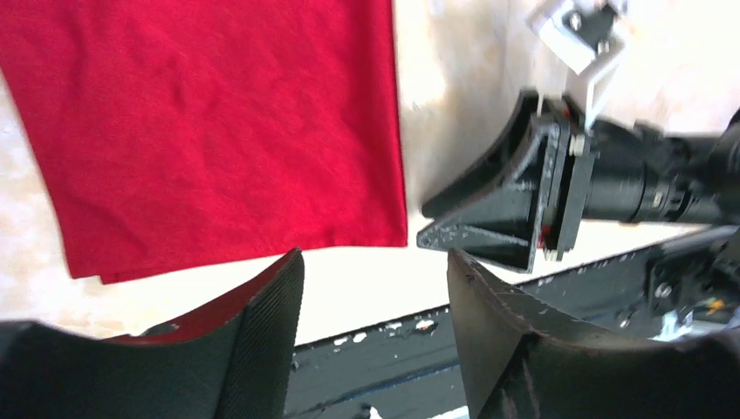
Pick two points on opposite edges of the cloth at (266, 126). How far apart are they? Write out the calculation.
Actual size ≈ 23.8 cm
Edges: (31, 143), (397, 117)
Size in the image = √((397 - 31)² + (143 - 117)²) = 367 px
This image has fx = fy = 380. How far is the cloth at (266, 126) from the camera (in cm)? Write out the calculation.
Depth = focal length × actual size / size in the image = 380 × 23.8 / 367 = 24.6 cm
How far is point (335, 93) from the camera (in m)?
0.27
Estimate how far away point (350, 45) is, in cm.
26.2
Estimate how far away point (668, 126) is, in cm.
35.7
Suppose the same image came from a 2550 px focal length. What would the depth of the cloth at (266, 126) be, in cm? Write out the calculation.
Depth = focal length × actual size / size in the image = 2550 × 23.8 / 367 = 165.4 cm
